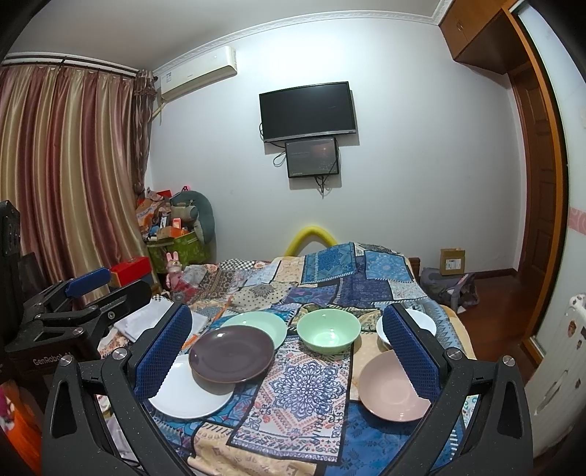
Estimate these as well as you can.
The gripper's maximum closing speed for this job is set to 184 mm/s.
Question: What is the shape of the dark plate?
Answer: Round.

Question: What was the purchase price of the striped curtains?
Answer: The purchase price of the curtains cannot be determined from the photo.

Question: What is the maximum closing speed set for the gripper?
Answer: 184 mm/s.

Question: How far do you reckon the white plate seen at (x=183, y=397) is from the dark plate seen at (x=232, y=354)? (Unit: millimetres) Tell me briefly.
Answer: Close to 154 millimeters.

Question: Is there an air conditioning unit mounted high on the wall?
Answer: Yes, an air conditioning unit is mounted high on the wall.

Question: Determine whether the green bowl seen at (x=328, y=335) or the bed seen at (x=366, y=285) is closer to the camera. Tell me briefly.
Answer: Going with the green bowl.

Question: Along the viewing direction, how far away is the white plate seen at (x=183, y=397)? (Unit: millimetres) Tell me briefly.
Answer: Maybe 340 millimeters.

